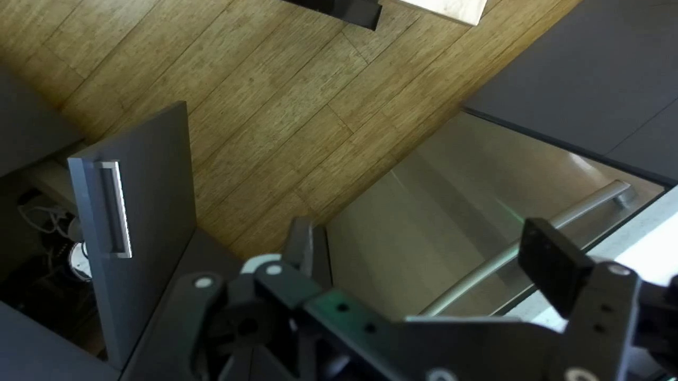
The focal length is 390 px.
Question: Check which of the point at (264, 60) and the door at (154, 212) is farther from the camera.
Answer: the point at (264, 60)

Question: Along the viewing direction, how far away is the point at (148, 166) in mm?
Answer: 786 millimeters

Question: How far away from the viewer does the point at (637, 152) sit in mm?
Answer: 703 millimeters

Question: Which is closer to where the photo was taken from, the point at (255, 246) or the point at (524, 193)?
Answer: the point at (524, 193)

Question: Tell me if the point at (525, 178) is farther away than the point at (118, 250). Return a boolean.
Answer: true

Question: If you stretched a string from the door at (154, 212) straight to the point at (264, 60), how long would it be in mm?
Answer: 619 millimeters

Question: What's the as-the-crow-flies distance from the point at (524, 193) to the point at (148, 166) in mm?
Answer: 772 millimeters

